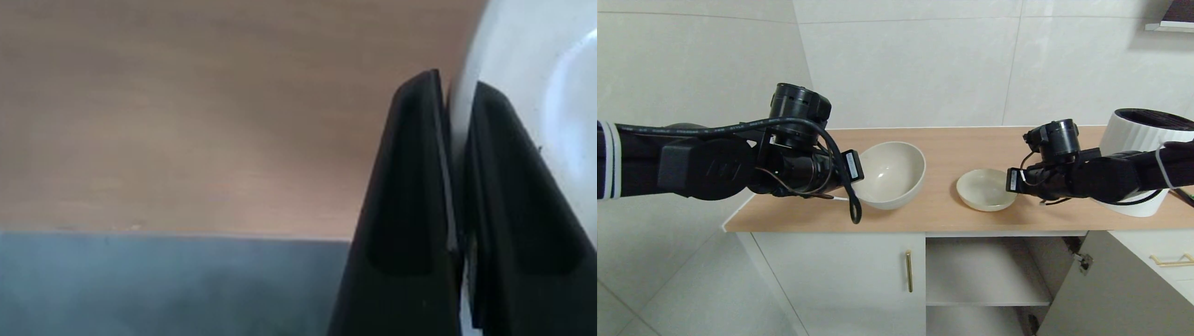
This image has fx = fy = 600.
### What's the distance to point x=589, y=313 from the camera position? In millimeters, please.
67 mm

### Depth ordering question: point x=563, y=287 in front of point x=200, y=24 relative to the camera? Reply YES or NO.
YES

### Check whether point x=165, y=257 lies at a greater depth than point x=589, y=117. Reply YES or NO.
YES

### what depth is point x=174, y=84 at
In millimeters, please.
189 mm

